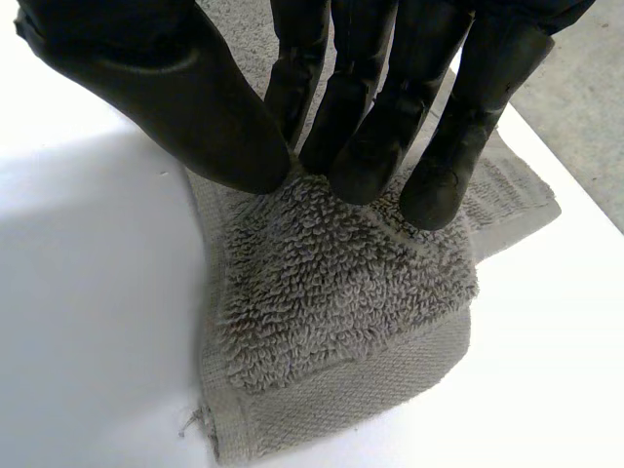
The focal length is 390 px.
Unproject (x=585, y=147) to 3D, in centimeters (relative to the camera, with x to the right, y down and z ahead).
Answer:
(39.6, -11.9, 54.4)

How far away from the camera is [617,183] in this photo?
533 millimetres

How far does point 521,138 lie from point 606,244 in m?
0.166

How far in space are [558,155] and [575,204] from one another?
14.4 cm

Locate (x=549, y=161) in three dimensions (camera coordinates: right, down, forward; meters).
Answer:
(0.333, -0.096, 0.526)

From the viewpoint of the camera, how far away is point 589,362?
11.10 inches

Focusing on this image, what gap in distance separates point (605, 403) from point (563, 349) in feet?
0.142

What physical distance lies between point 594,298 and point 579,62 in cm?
37.0

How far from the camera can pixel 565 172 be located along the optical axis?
1.788 feet

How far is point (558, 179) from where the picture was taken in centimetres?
50.1

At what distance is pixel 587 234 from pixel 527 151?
0.134 metres

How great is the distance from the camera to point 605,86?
1.686 feet

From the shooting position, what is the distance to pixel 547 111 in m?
0.562

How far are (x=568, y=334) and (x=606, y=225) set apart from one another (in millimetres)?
277

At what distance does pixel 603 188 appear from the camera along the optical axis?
0.544 metres

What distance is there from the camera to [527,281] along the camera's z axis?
29.4 centimetres

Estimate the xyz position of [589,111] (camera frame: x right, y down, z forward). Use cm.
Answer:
(39.3, -16.7, 53.2)

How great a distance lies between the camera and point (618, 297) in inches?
14.15
